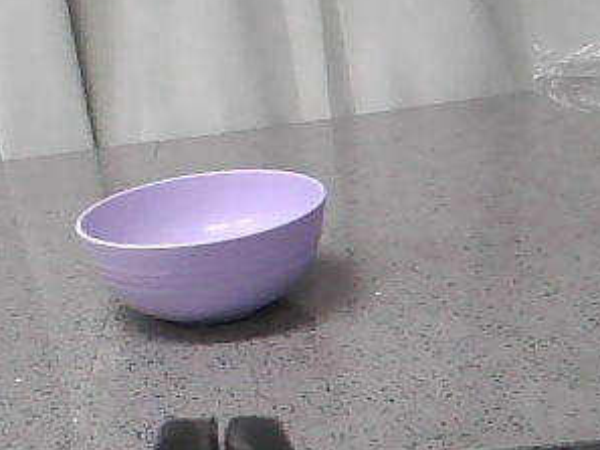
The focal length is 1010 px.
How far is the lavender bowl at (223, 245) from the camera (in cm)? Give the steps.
Actual span: about 11.4 cm
Edge pixels: (93, 261), (320, 234)
Span in the image = sqrt((320 - 93)^2 + (261 - 234)^2) = 229 px
Distance = focal length * actual span / span in the image = 1010 * 11.4 / 229 = 50.3 cm
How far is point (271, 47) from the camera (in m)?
0.977
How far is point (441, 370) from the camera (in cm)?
44.2
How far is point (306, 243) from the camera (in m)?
0.501
